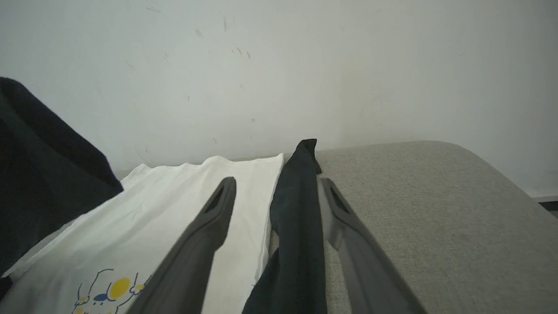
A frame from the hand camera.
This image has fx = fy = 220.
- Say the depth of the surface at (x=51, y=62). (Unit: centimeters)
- Approx. 53.1 centimeters.
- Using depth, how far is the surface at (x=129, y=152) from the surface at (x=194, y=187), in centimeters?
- Approx. 43.4 centimeters.
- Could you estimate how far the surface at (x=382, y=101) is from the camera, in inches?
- Approx. 19.4 inches.
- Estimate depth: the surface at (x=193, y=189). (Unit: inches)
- Approx. 14.7 inches.
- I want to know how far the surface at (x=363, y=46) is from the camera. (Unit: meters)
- Approx. 0.436 meters.
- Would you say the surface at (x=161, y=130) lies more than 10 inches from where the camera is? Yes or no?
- Yes.
